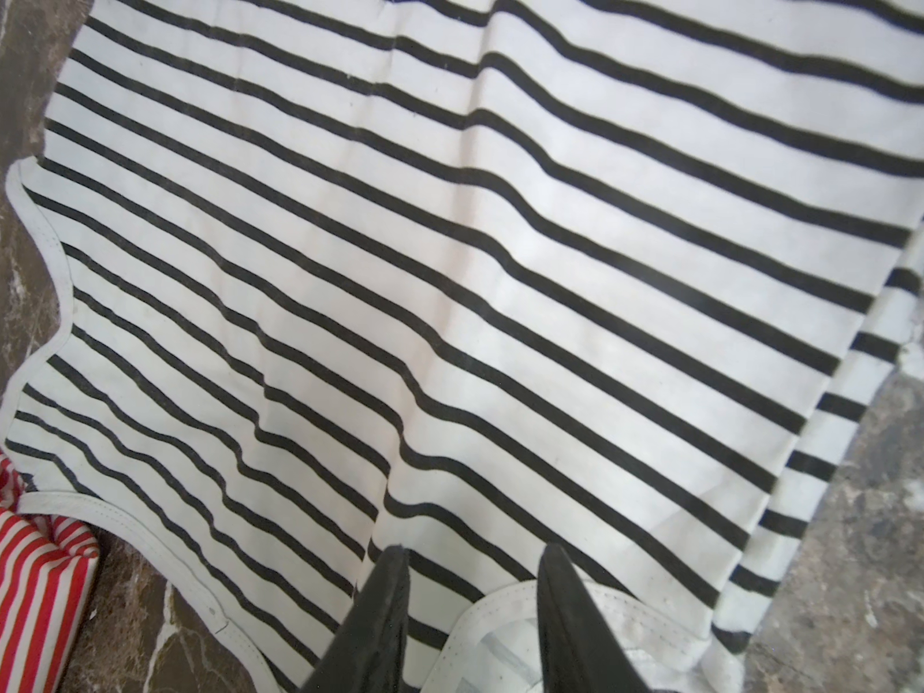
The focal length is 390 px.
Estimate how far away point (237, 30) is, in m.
0.188
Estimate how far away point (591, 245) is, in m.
0.138
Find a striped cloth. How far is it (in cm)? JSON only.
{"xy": [487, 272], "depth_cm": 14.9}
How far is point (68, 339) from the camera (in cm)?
22.2
